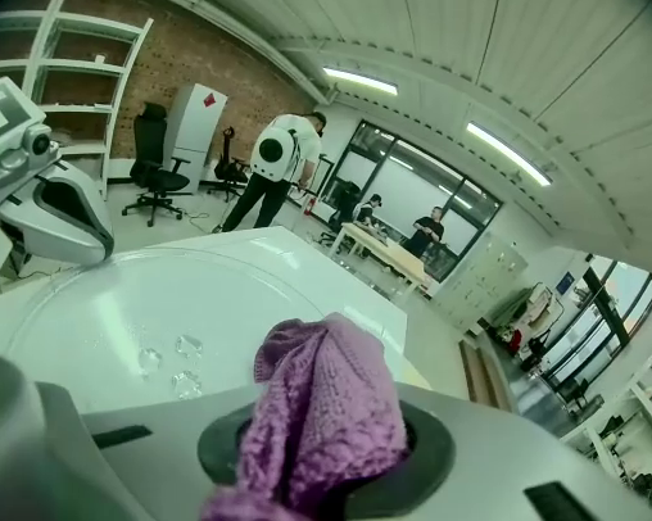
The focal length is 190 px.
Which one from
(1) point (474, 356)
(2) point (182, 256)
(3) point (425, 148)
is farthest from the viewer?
(3) point (425, 148)

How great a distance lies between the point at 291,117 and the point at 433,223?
109.56 inches

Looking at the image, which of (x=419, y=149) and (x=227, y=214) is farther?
(x=419, y=149)

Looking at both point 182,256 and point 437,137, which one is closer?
point 182,256

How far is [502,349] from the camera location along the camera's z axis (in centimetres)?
283.8

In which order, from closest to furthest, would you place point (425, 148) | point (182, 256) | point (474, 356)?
point (182, 256), point (474, 356), point (425, 148)

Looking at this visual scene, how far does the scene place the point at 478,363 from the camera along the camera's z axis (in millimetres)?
2296

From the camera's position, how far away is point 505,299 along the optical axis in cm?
299.3

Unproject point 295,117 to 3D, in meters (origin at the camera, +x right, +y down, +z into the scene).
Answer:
(-0.256, -1.220, 1.458)

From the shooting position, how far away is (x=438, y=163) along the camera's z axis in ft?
11.650

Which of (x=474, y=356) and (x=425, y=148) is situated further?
(x=425, y=148)

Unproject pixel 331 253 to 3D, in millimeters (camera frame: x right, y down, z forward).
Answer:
(65, -79, 2152)

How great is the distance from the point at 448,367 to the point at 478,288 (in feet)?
5.585

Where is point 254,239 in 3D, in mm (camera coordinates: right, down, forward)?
(-113, -35, 299)

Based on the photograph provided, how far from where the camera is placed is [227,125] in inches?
112.06

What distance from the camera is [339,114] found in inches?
158.95

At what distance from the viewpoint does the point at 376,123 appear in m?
3.822

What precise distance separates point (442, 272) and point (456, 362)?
2.184 meters

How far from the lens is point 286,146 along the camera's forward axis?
143.0cm

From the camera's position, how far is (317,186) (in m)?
2.346

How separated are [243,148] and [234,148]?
0.213 metres

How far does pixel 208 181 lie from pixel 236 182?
19.60 inches

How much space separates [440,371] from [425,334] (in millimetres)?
651
